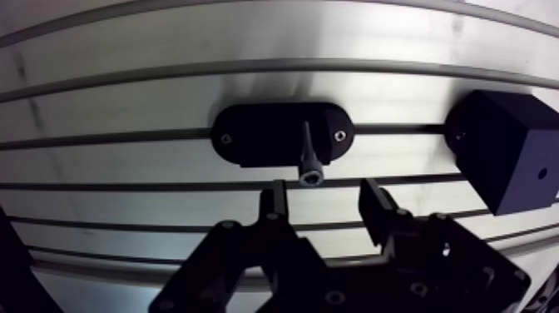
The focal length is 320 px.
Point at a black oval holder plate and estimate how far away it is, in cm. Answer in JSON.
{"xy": [257, 130], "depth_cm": 22.0}
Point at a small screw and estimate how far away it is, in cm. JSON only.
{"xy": [340, 135], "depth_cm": 22.8}
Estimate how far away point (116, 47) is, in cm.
19.8
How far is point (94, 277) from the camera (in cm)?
32.6
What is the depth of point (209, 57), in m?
0.205
